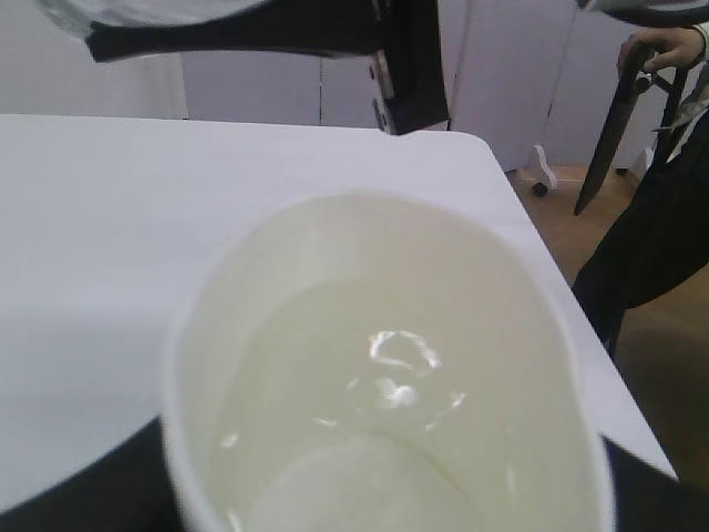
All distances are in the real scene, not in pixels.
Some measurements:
How far is it from the spot at pixel x=605, y=205 over to the spot at pixel x=514, y=194? A rough figure will do. -> Approx. 132 centimeters.
How far is it from the spot at pixel x=93, y=123 over to the spot at pixel x=665, y=408? A rough figure will do. -> Approx. 107 centimeters.
How far is it from the spot at pixel x=492, y=68 over to the spot at pixel x=681, y=367? A rough figure will do. -> Approx. 86 centimeters.
Range to the spot at pixel x=514, y=194? A rough figure will do. -> Approx. 39 centimeters.
